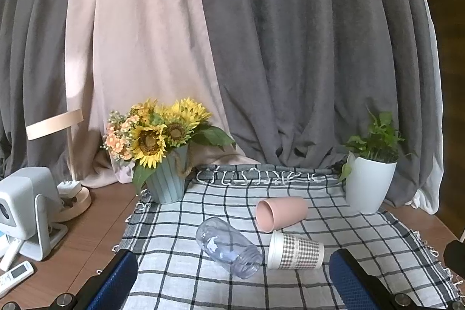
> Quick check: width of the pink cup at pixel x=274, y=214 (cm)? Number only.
6.7
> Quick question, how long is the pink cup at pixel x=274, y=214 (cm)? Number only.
12.3
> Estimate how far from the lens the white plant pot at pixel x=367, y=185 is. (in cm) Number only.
52.4
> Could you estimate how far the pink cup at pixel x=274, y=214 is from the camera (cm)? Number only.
47.2
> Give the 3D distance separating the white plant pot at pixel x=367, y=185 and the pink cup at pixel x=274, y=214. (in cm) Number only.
27.0
